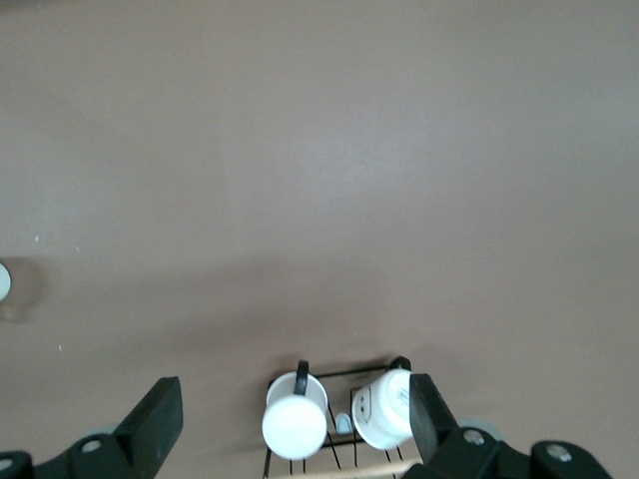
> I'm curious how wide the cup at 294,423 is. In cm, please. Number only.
8.1
